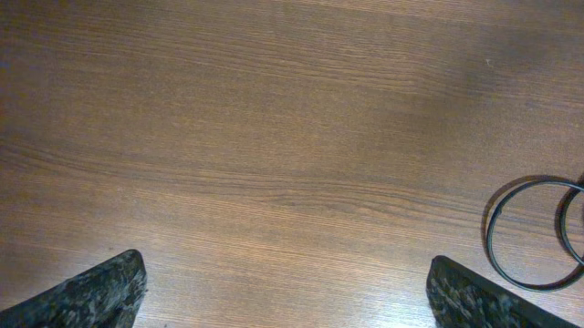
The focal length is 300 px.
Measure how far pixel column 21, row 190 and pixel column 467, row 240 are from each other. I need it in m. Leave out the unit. 0.602
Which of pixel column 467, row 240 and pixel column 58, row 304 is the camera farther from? pixel column 467, row 240
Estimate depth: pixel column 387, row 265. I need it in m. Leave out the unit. 0.386
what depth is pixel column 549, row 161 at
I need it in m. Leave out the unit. 0.387
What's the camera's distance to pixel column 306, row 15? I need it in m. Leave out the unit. 0.403
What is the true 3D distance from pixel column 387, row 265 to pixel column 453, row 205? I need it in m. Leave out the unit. 0.118
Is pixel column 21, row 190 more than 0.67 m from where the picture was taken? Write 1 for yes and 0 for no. 0
